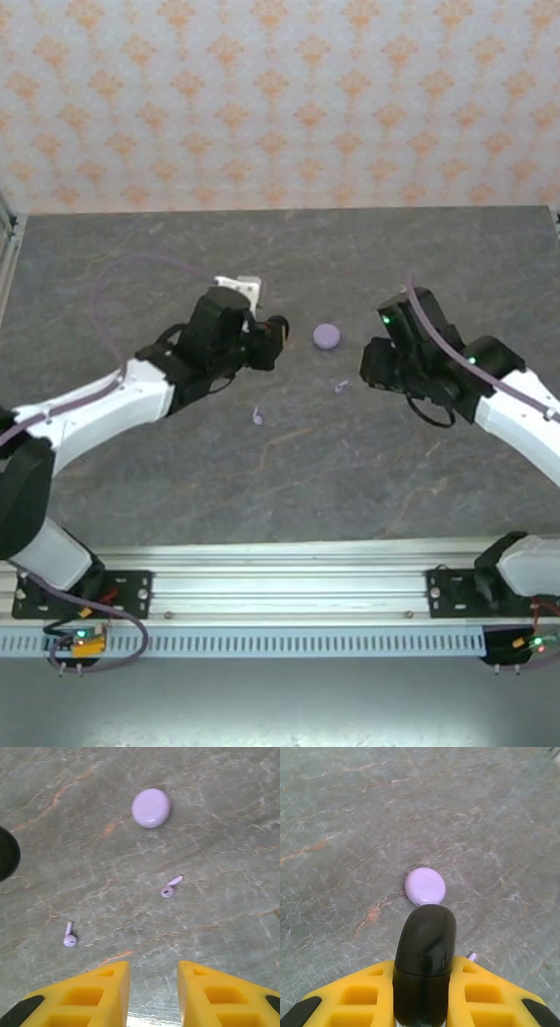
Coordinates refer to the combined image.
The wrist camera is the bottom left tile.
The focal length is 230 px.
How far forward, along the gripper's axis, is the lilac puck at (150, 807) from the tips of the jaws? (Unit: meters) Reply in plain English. To be level with the lilac puck at (150, 807), the gripper must still advance 0.224 meters.
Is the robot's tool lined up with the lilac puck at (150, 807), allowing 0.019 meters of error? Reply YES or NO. NO.
